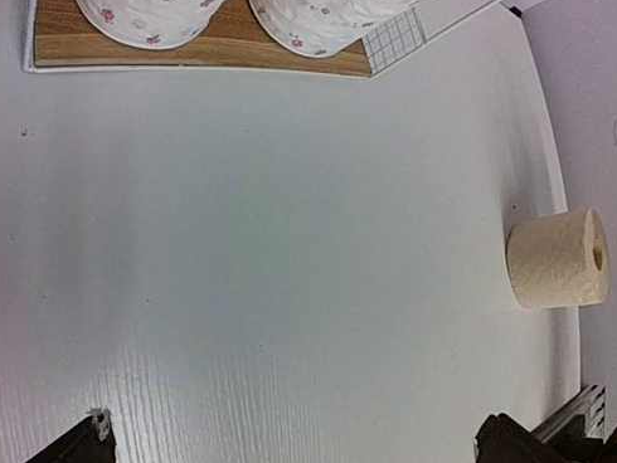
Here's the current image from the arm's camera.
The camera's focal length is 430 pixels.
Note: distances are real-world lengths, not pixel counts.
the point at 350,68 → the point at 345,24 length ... 8.0 centimeters.
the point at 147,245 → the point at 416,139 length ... 28.9 centimeters.
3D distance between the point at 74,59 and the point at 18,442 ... 23.6 centimeters.
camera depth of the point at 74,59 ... 23.0 centimeters.
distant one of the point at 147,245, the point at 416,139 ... The point at 416,139.
